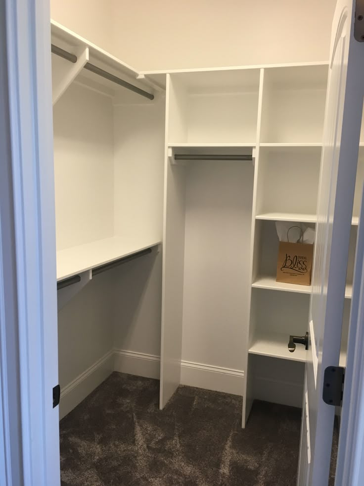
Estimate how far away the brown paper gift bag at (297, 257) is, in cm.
244.5
